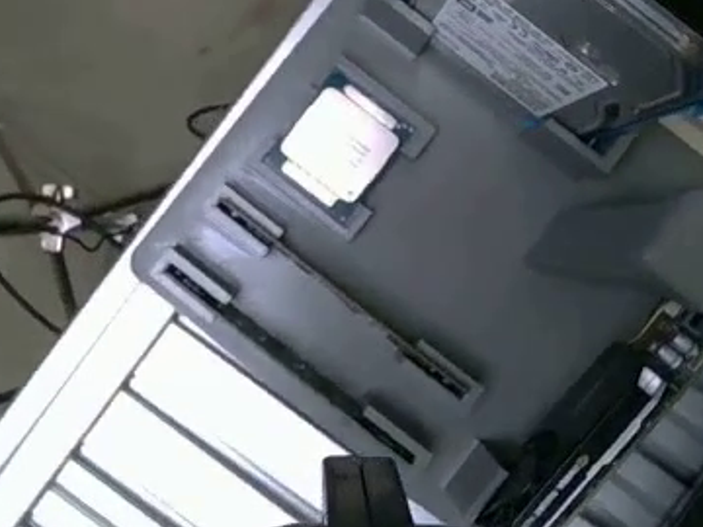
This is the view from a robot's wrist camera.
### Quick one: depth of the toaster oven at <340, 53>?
I don't see the toaster oven anywhere in the frame.

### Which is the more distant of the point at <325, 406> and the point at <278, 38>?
The point at <278, 38>.

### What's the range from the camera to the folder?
I can't find the folder in this picture.

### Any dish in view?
No.

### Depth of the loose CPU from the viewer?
340 mm.

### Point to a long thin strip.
<340, 291>

